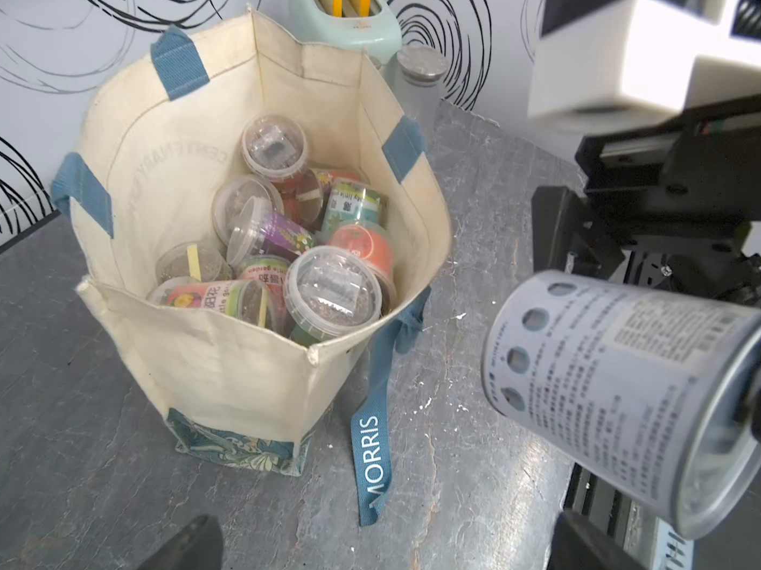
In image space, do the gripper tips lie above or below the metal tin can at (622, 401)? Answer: Below
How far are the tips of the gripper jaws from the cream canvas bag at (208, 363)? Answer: 16.8 cm
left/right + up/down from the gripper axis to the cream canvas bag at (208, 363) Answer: 10.8 cm to the left / 3.1 cm down
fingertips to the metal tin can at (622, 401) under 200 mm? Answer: Yes
